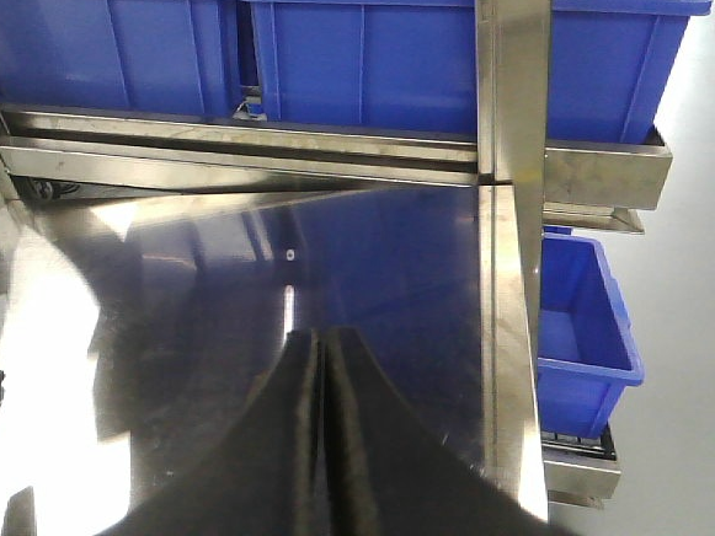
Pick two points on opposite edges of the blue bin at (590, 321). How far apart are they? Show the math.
Actual size ≈ 37.8 cm
Edge pixels: (590, 240), (590, 437)
Size in pixels = 437 − 240 = 197 px
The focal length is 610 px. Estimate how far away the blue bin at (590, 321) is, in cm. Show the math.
Distance = focal length × actual size / size in pixels = 610 × 37.8 / 197 = 117.0 cm
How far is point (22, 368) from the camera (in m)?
0.503
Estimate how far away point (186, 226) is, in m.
0.659
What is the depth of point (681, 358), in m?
1.379
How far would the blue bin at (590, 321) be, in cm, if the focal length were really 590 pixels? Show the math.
Distance = focal length × actual size / size in pixels = 590 × 37.8 / 197 = 113.2 cm
